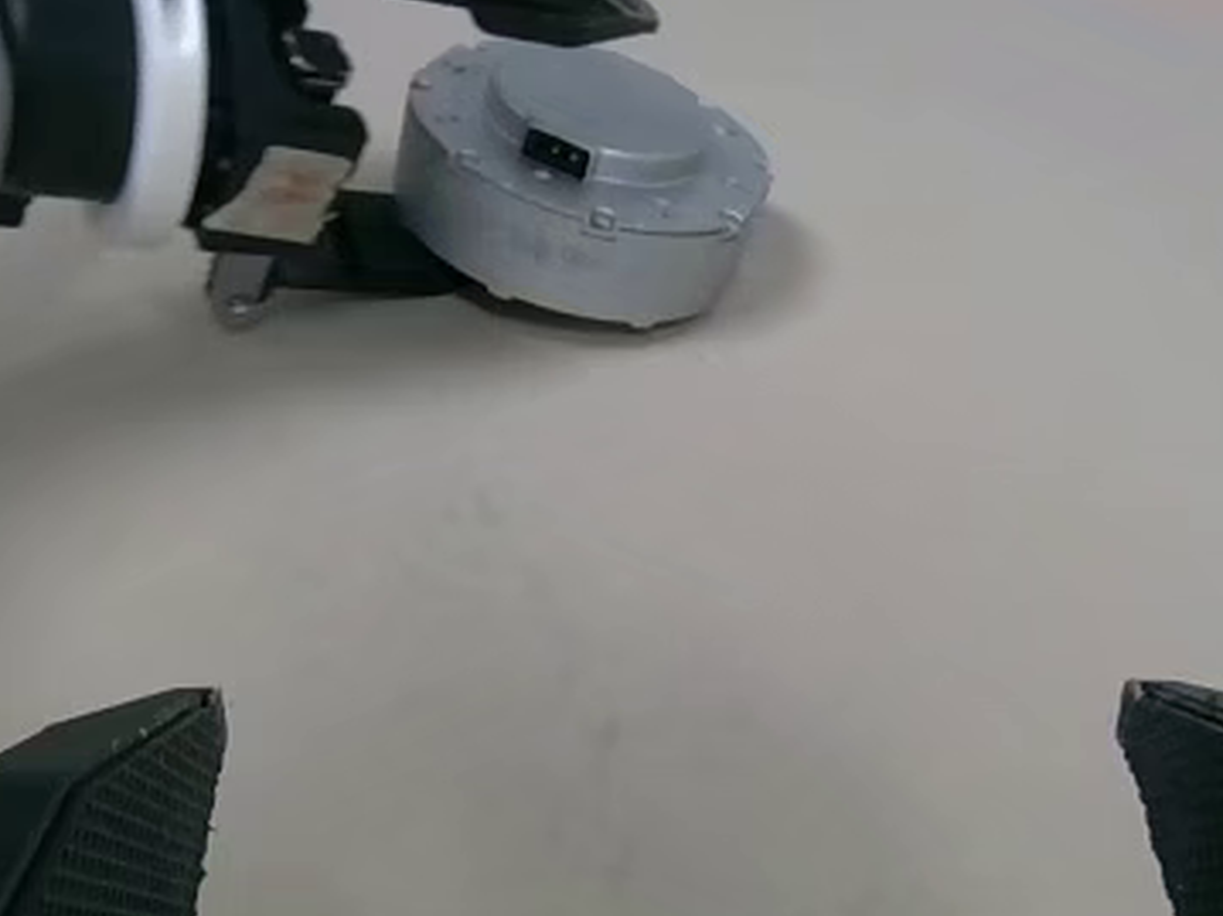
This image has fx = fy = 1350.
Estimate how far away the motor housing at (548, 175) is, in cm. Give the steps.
Real size ≈ 8.2 cm
Edges: (400, 146), (754, 217)
Size in pixels = sqrt((754 - 400)^2 + (217 - 146)^2) = 361 px
Distance = focal length * real size / size in pixels = 1350 * 8.2 / 361 = 30.7 cm
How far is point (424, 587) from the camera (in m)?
0.26
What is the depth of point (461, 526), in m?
0.27
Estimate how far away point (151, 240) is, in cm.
25.2
